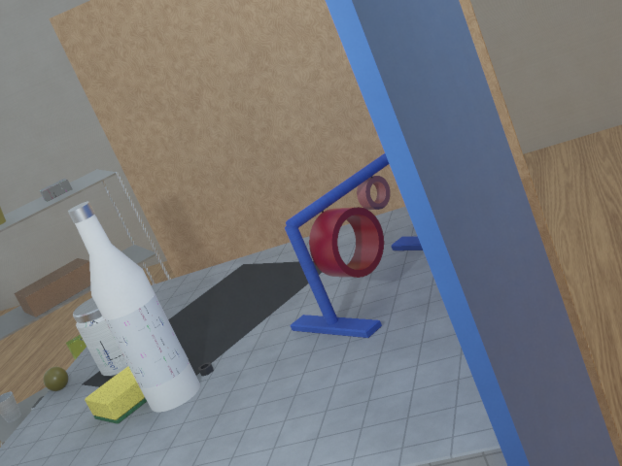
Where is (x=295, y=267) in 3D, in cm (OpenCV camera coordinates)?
(-2.6, 6.0, 155.3)

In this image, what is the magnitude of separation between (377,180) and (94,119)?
3991 millimetres

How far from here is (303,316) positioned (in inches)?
51.34

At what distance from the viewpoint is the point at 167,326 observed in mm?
1214

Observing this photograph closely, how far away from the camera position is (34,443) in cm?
130.1

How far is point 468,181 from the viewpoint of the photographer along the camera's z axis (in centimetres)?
100.5

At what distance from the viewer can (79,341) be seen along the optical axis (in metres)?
2.965

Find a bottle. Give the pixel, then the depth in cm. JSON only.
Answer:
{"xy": [135, 318], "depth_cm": 117.9}

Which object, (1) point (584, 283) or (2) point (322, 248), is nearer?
(2) point (322, 248)

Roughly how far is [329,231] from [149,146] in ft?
2.686

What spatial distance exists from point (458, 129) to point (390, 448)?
1.233 feet

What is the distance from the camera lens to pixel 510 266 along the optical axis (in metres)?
1.122

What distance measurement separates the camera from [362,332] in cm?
118.1

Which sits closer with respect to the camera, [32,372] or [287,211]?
[287,211]

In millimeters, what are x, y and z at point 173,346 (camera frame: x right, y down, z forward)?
(-188, 155, 1215)

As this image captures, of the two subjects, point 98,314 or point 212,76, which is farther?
point 212,76

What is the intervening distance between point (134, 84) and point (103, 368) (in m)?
0.685

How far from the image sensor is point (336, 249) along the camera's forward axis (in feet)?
3.907
